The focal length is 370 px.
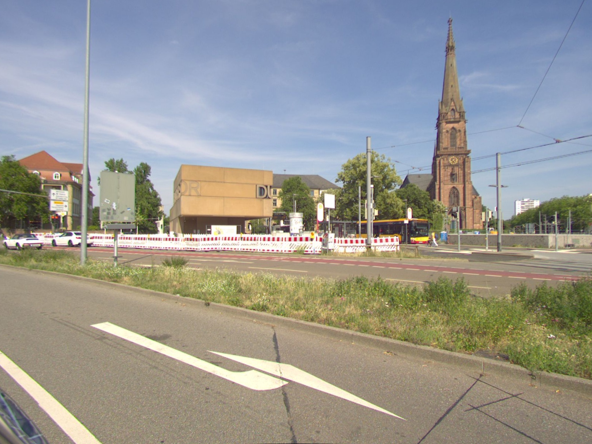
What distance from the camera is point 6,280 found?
11.2 metres

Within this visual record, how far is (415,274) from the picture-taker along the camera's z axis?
1275 centimetres

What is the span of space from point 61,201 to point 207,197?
1938 cm

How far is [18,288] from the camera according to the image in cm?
951

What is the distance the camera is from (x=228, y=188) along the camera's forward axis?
3663 cm

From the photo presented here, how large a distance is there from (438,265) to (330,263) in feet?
15.7

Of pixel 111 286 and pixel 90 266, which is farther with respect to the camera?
pixel 90 266

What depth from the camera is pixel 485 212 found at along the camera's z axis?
98.5 ft

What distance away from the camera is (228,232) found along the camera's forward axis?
3722 centimetres

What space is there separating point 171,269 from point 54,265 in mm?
6034

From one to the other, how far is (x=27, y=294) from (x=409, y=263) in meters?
14.5

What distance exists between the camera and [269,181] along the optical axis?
1505 inches

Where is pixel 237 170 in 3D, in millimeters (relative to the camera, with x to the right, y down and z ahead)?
(-5872, -5052, 37015)

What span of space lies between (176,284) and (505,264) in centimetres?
1584

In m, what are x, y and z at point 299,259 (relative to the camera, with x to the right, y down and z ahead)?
(0.17, 1.91, 19.50)

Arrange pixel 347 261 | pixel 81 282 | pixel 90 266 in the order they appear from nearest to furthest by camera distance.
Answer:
pixel 81 282, pixel 90 266, pixel 347 261

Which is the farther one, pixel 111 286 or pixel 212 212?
pixel 212 212

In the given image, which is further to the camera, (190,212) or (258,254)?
(190,212)

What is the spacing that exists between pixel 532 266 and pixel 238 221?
2983cm

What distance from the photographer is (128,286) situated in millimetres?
8795

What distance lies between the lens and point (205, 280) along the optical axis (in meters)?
10.1

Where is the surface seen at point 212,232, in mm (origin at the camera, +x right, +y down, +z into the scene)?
(-8311, 1059, 36696)

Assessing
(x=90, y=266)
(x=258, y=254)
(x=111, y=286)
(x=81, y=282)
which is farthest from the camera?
(x=258, y=254)
